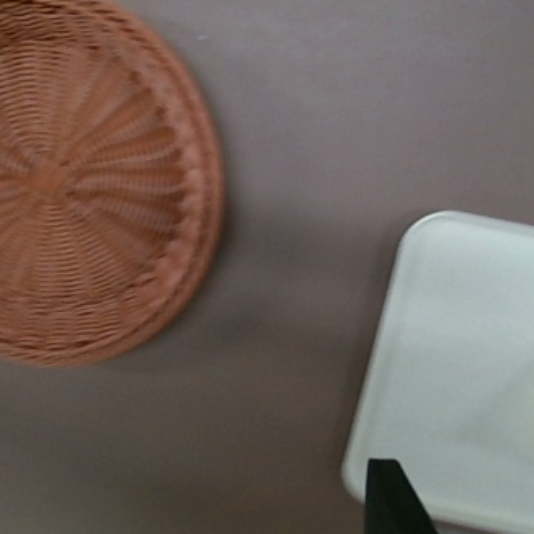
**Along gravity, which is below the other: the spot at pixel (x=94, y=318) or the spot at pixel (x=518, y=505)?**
the spot at pixel (x=518, y=505)

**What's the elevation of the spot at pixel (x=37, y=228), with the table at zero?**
1.5 centimetres

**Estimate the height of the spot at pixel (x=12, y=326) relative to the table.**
3.7 centimetres

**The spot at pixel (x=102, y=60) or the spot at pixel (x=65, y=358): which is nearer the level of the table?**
the spot at pixel (x=102, y=60)

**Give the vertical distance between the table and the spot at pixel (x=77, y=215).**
1.5 centimetres

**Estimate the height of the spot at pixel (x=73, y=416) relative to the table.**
0.0 centimetres

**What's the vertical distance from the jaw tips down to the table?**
37.0 centimetres

